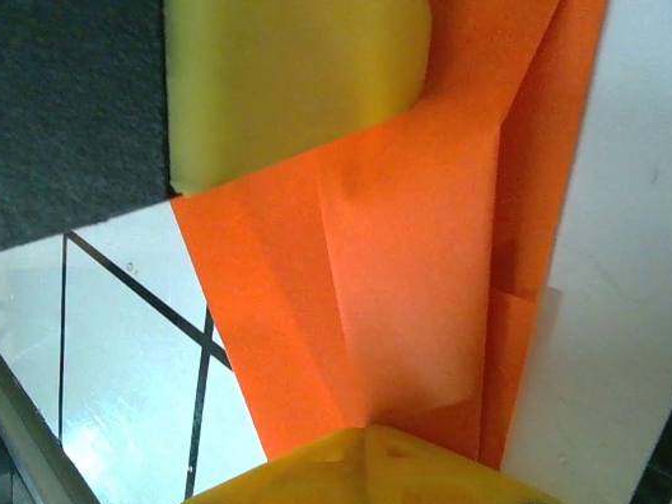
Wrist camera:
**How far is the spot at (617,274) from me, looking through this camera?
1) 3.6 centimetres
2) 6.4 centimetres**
2

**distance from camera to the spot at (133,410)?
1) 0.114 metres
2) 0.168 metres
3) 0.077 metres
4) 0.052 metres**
2

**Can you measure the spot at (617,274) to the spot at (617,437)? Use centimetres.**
2.2 centimetres.

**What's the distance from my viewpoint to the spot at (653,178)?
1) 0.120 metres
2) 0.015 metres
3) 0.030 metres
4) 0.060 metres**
4

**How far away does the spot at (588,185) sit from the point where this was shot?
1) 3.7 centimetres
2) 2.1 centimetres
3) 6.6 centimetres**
3

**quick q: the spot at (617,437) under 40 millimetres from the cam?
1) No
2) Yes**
1

